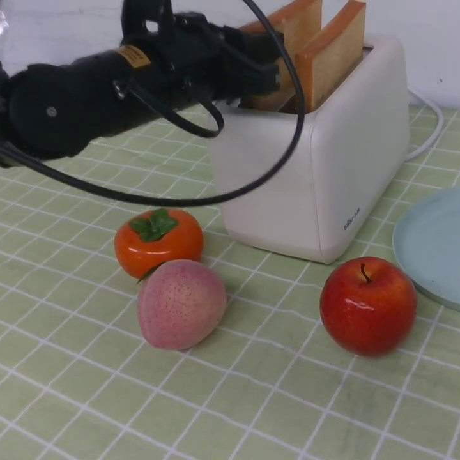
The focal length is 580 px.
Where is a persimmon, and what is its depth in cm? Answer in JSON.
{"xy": [160, 237], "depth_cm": 57.8}
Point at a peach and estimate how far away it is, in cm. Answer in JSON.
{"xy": [183, 292], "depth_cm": 49.2}
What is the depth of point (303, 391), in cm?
47.5
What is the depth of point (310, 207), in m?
0.52
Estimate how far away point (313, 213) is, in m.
0.52
